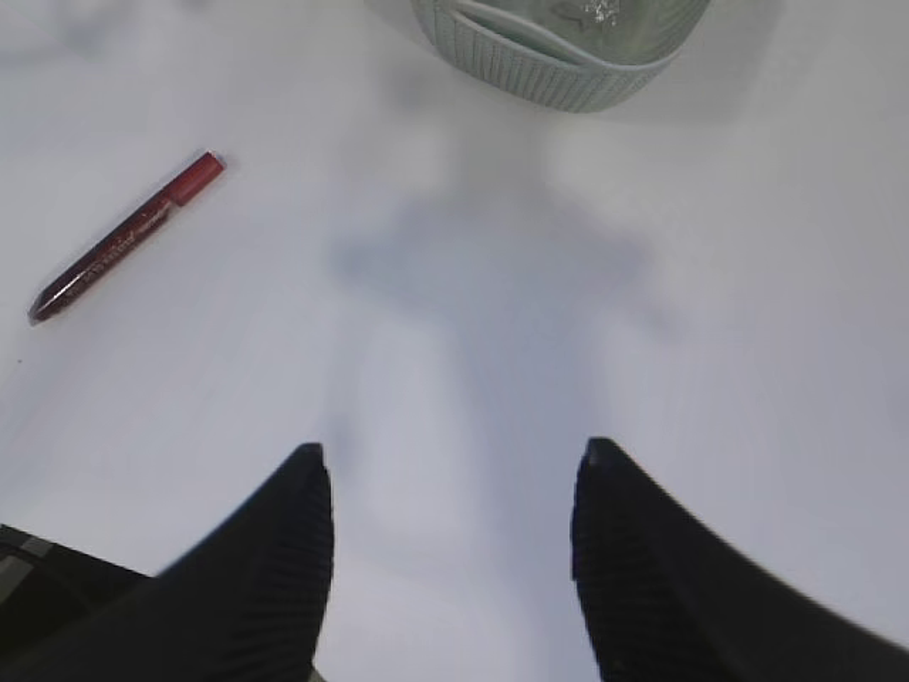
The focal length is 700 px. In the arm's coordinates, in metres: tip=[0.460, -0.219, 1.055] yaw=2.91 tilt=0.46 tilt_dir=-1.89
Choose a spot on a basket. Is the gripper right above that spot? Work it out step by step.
Basket: at (547, 64)
Spot straight below the gripper: (420, 374)
Offset right in the picture ~ 0.061 m
Offset up in the picture ~ 0.152 m
Picture right, in the arm's axes = (cos(yaw), sin(yaw)) = (cos(2.91), sin(2.91)) = (-0.973, 0.230)
Picture up, in the arm's axes = (-sin(yaw), cos(yaw)) = (-0.230, -0.973)
Move = offset right * picture right + offset up * picture up = 0.061 * (-0.973, 0.230) + 0.152 * (-0.230, -0.973) = (-0.094, -0.134) m
Target = tip + move = (0.460, -0.219) + (-0.094, -0.134) = (0.366, -0.353) m
Distance to move = sqrt((-0.094)**2 + (-0.134)**2) = 0.164 m
Lined up (within 0.02 m)? 0.164 >= 0.02, so no
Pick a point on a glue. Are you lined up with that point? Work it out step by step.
Glue: at (128, 239)
Spot straight below the gripper: (420, 374)
Offset right in the picture ~ -0.156 m
Offset up in the picture ~ 0.075 m
Picture right, in the arm's axes = (cos(yaw), sin(yaw)) = (cos(2.91), sin(2.91)) = (-0.973, 0.230)
Picture up, in the arm's axes = (-sin(yaw), cos(yaw)) = (-0.230, -0.973)
Move = offset right * picture right + offset up * picture up = -0.156 * (-0.973, 0.230) + 0.075 * (-0.230, -0.973) = (0.135, -0.109) m
Target = tip + move = (0.460, -0.219) + (0.135, -0.109) = (0.595, -0.328) m
Distance to move = sqrt(0.135**2 + (-0.109)**2) = 0.174 m
Lined up (within 0.02 m)? 0.174 >= 0.02, so no
